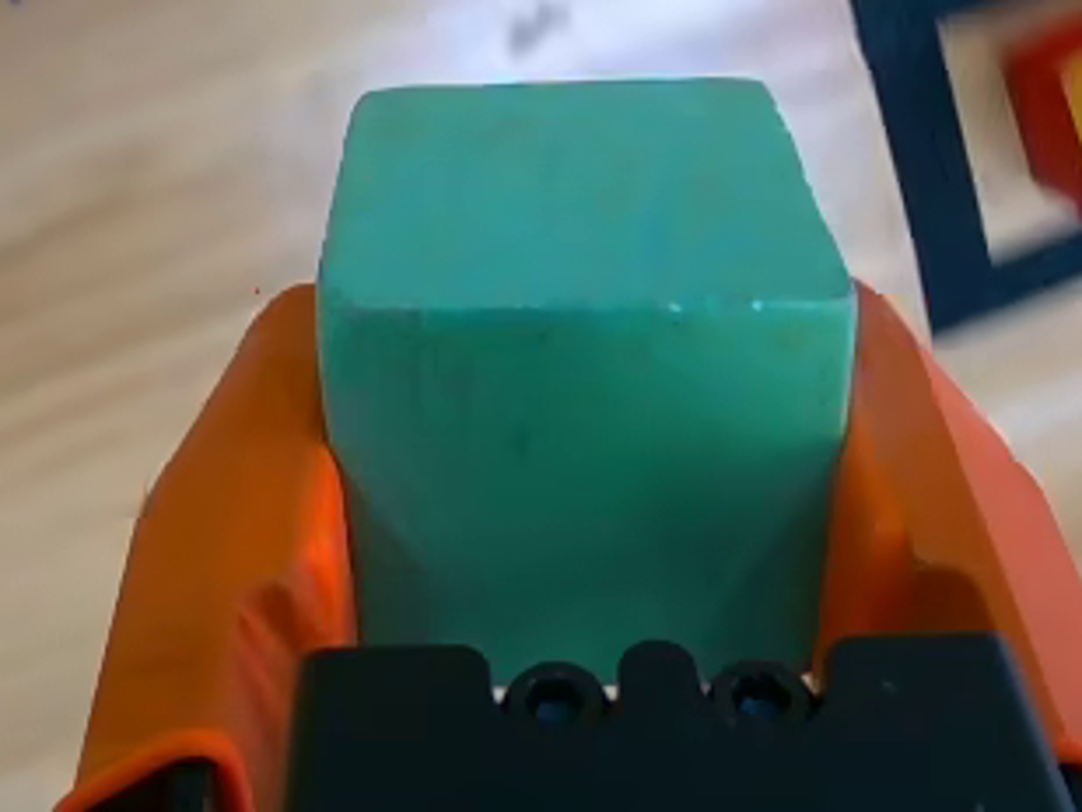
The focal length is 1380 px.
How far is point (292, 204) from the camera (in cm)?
34.0
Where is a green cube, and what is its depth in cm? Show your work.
Pixel: (576, 320)
Endpoints: (322, 388), (851, 370)
Size in pixels = √((851 - 322)² + (388 - 370)²) = 529 px
Physical size ≈ 4.0 cm
Distance from the camera = focal length × physical size / size in pixels = 1380 × 4.0 / 529 = 10.4 cm
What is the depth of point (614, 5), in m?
0.335
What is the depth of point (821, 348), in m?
0.104
